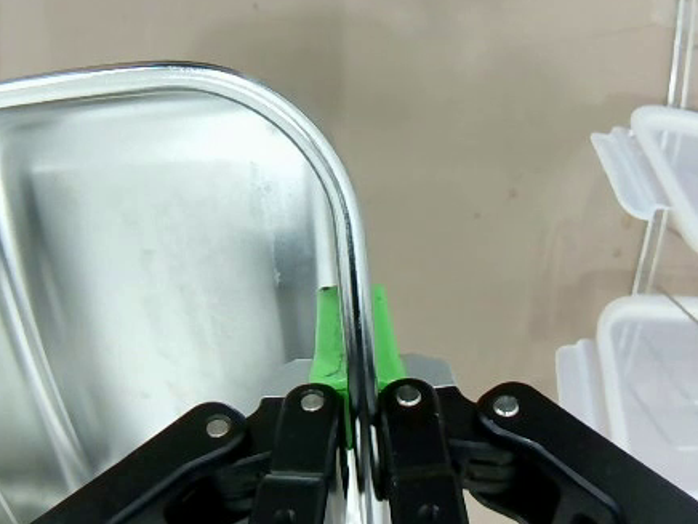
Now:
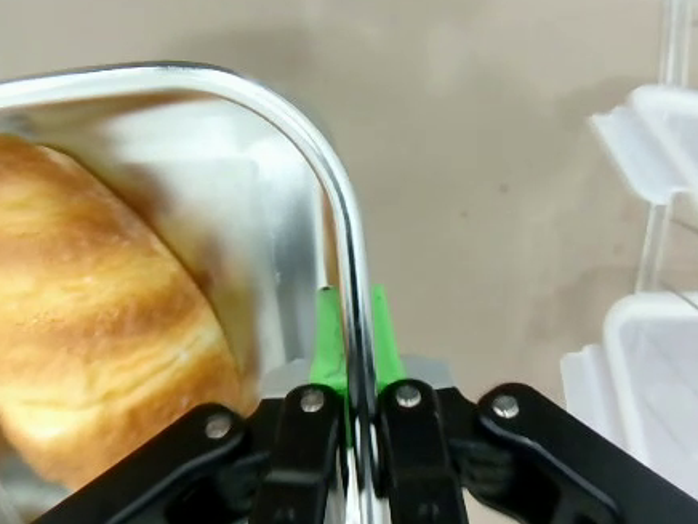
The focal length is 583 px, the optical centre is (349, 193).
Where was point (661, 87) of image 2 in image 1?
[661, 108]
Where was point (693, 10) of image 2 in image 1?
[696, 34]
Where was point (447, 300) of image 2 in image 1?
[457, 293]
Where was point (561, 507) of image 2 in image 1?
on the gripper
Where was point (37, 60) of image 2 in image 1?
[85, 58]
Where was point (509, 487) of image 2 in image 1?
on the gripper
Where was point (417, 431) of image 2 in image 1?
on the gripper
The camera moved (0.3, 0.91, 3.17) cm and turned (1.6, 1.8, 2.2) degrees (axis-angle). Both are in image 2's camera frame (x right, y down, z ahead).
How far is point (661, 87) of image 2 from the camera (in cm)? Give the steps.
Match in image 1: (661, 108)
Lens distortion: too large to triangulate
Estimated depth ~ 30.2 cm
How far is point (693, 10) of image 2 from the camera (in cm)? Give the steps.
Match in image 1: (696, 34)
Lens distortion: too large to triangulate
Estimated depth ~ 29.2 cm
